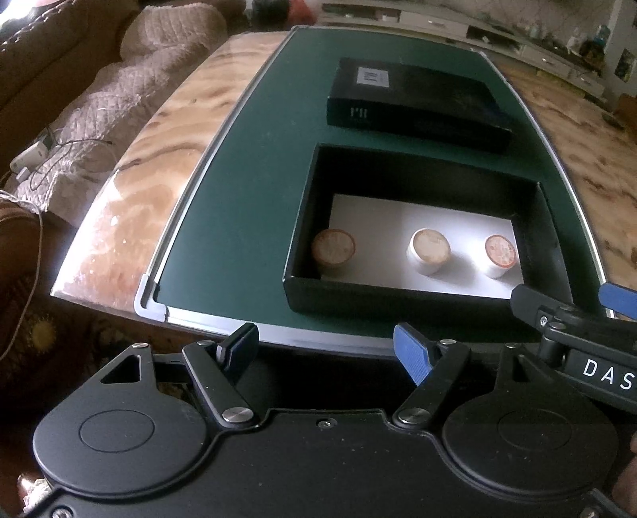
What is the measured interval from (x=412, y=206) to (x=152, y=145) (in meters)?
0.41

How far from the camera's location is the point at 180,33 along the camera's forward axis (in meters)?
0.89

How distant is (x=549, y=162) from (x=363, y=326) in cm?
43.4

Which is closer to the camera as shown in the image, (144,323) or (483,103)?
(144,323)

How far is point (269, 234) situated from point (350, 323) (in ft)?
0.40

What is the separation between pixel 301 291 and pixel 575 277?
33.6 centimetres

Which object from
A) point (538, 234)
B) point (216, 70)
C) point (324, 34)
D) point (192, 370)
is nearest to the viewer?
point (192, 370)

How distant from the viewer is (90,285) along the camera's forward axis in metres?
0.28

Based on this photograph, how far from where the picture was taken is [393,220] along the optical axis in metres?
0.31

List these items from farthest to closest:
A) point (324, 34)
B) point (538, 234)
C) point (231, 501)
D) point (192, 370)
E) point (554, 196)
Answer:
point (324, 34)
point (554, 196)
point (538, 234)
point (192, 370)
point (231, 501)

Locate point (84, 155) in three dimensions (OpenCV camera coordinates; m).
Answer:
(-0.627, -0.264, 0.553)

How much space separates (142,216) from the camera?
0.33m

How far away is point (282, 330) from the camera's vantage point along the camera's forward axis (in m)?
0.25

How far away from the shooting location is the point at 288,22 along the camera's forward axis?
60.01 inches

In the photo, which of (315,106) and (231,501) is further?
(315,106)

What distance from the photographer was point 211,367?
8.2 centimetres

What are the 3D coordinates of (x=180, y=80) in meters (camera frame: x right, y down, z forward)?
(-0.517, -0.634, 0.838)

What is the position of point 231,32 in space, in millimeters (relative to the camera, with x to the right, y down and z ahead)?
(-454, -1083, 1081)

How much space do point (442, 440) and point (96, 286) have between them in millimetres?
374

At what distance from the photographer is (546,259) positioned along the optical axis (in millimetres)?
250

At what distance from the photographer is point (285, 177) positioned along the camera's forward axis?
0.34 metres

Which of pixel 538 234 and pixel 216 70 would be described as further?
pixel 216 70

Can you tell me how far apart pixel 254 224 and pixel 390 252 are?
0.14 m
